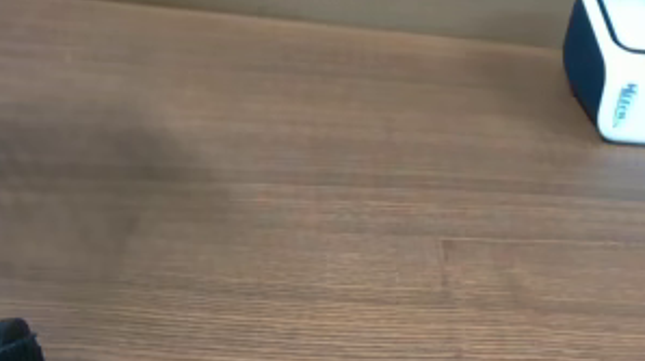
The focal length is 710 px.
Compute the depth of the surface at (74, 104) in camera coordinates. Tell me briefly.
The camera is 47.5 centimetres from the surface at (74, 104).

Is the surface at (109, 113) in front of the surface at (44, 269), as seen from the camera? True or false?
false

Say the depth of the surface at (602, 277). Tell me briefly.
37.5 centimetres, roughly.

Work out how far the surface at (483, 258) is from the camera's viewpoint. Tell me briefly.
It's about 38.1 centimetres away.

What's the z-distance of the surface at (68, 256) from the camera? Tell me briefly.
36.1 centimetres.

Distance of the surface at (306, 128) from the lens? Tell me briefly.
Maybe 47.6 centimetres.

